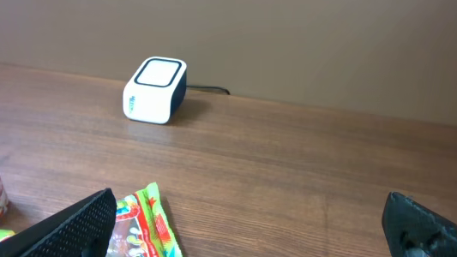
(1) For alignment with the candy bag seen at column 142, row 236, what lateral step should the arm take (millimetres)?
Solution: left: 100 millimetres
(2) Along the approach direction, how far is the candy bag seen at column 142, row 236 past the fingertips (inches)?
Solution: 4.3 inches
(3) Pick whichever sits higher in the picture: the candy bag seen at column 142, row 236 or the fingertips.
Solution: the fingertips
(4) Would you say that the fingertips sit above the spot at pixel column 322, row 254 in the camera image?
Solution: yes
